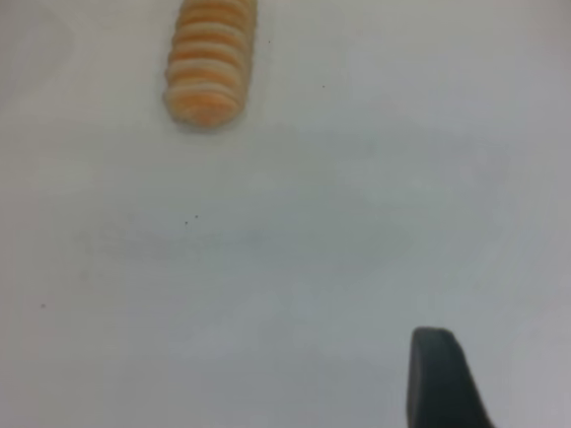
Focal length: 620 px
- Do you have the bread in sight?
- Yep
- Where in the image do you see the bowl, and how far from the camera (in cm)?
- Not in view
